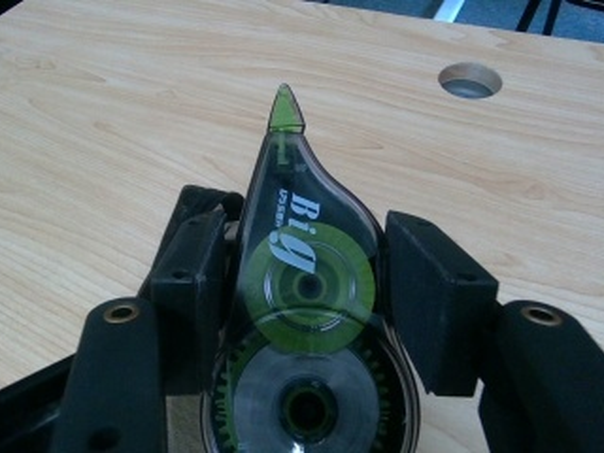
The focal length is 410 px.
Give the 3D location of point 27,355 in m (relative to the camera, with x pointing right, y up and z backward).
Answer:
(-0.163, -0.077, -0.228)

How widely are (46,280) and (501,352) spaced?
10.95 inches

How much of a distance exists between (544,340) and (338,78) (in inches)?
13.34

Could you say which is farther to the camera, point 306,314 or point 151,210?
point 151,210

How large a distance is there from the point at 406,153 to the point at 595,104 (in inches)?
6.01

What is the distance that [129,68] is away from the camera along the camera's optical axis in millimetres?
394

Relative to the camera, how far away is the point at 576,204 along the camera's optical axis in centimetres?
27.9

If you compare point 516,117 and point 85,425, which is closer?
point 85,425

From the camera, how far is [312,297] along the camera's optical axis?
79mm

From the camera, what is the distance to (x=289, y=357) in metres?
0.076

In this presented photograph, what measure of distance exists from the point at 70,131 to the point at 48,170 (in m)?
0.048

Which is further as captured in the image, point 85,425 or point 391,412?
point 391,412

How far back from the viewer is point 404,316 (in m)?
0.087

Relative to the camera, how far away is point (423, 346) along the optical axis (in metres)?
0.080

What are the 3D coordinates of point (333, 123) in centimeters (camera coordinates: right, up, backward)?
(2.4, 8.3, -33.4)

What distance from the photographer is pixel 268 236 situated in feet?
0.277

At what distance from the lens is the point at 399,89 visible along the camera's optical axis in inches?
13.98
